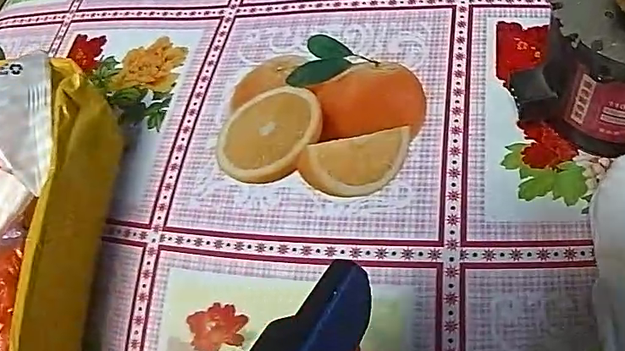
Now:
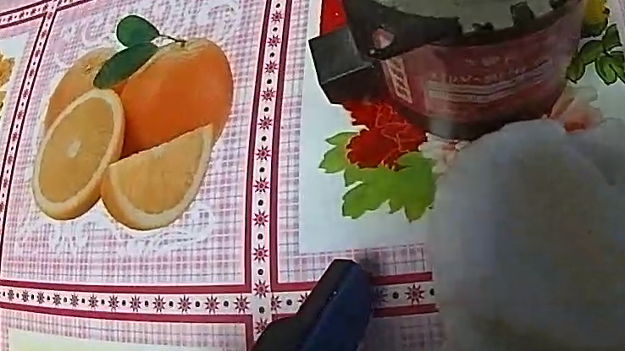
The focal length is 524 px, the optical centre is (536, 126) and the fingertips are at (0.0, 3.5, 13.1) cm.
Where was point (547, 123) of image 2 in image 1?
out of view
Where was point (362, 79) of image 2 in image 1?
[548, 104]
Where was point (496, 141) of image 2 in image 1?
out of view
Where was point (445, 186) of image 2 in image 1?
[603, 178]
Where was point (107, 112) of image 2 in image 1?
[303, 105]
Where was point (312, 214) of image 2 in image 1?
[494, 195]
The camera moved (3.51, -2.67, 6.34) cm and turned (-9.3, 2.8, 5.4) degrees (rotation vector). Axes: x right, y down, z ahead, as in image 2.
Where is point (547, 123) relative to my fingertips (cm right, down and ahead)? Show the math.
Match in image 1: out of view, so can't triangulate
Estimated depth ≈ 12.2 cm
Right of the camera = (x - centre x) × depth / focal length = (547 - 536) × 12.2 / 524 = 0.3 cm
Down from the camera = (y - centre y) × depth / focal length = (123 - 126) × 12.2 / 524 = -0.1 cm
Offset = (right, down, depth) - fingertips = (0.3, -0.1, 12.2) - (0.0, 3.5, 13.1) = (0.3, -3.6, -0.9) cm
Between the fingers? no
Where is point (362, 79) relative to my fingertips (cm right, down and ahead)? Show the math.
Match in image 1: (548, 104)
Lens distortion: small
With the camera's turn undone = (548, 104) rotated by (9.3, -2.8, -5.4) degrees = (516, 18)
Shift in x = 516 - 362 = 154 px
Pixels from centre = 516 - 536 = -20 px
Depth = (focal length × move right - pixels from centre × move ahead) / shift = (524 × 3.51 - (-20) × 6.34) / 154 = (1839.24 - (-126.8)) / 154 = 1966.04 / 154 = 12.8 cm
Right of the camera ≈ -4.5 cm
Down from the camera ≈ -1.2 cm
Offset = (right, down, depth) - fingertips = (-4.5, -1.2, 12.8) - (0.0, 3.5, 13.1) = (-4.5, -4.7, -0.3) cm
Between the fingers? no
